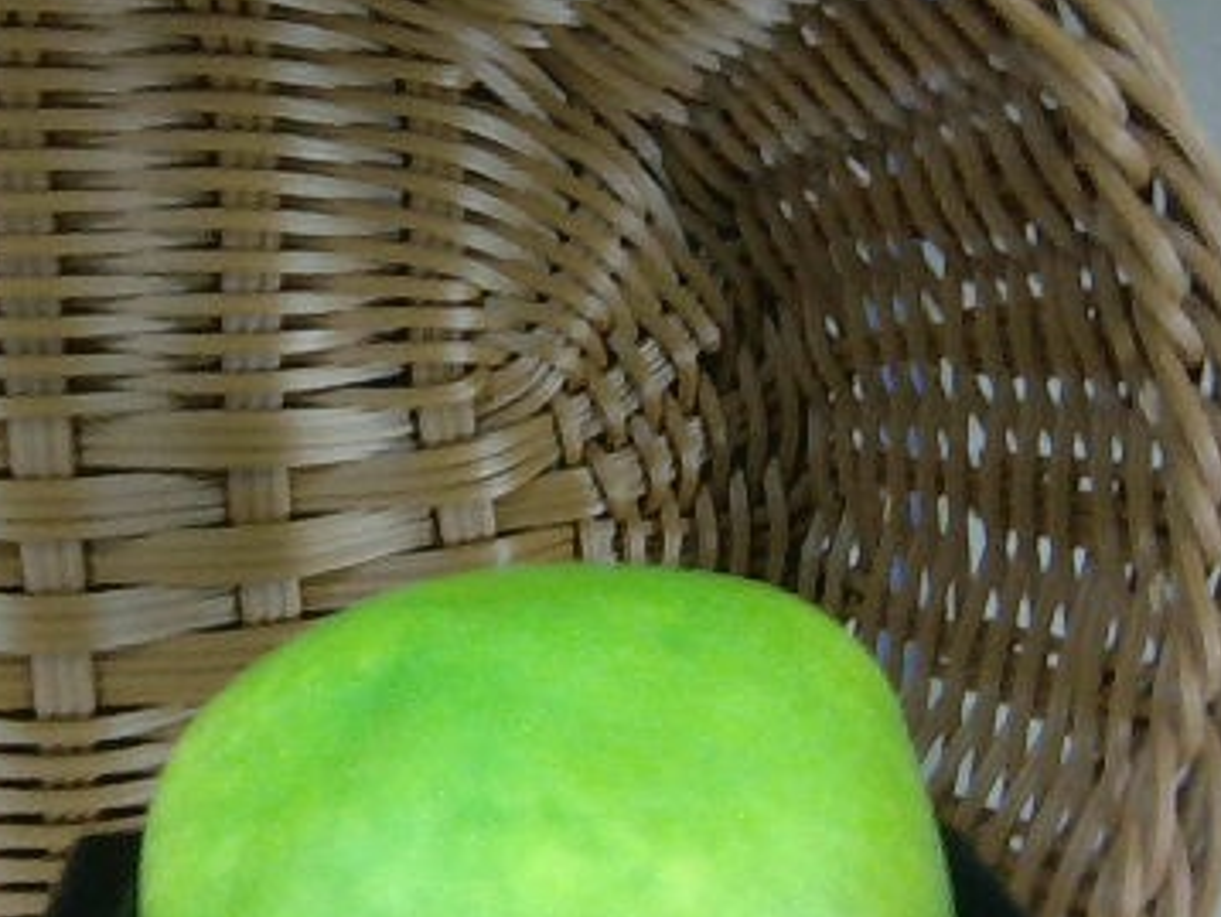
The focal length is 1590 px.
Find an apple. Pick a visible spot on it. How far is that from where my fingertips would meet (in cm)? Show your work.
Where the fingertips would meet: at (512, 898), depth ≈ 16.0 cm
Apple: at (543, 853), depth ≈ 13.7 cm
Forward = object depth − fingertip depth = 13.7 − 16.0 = -2.3 cm
Right of the fingertips ≈ 0.1 cm
Down from the fingertips ≈ -1.2 cm
Total distance = √(forward² + right² + down²) = √((-2.3)² + 0.1² + (-1.2)²) = 2.6 cm
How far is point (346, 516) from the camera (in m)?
0.240
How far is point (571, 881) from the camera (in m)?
0.135
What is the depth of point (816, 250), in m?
0.241
